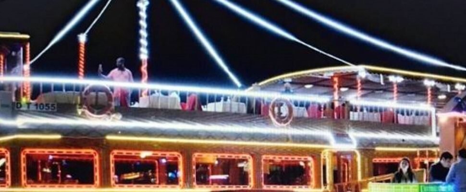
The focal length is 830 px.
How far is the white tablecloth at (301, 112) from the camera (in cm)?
1965.6
